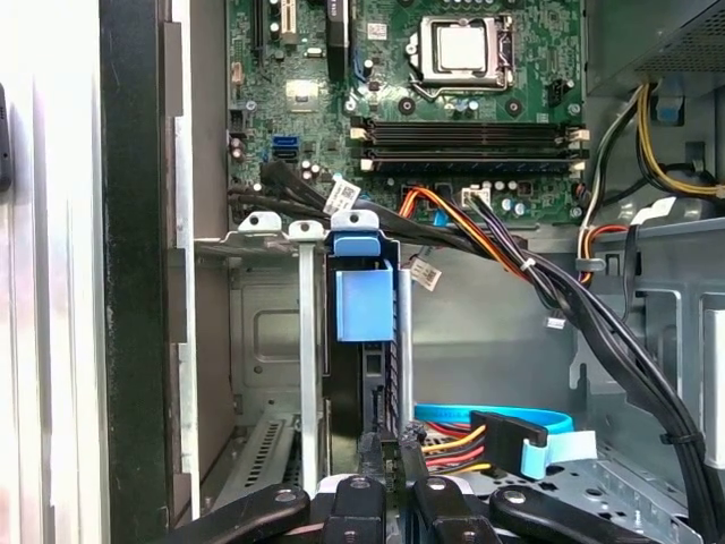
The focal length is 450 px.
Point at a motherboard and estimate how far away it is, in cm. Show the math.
Pixel: (451, 96)
Edge pixels: (229, 113), (581, 113)
Size in the image = 581 - 229 = 352 px
Real size ≈ 24.3 cm
Depth = focal length · real size / size in the image = 450 · 24.3 / 352 = 31.1 cm
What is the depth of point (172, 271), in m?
0.148
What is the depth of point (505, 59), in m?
0.308
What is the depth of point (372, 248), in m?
0.162
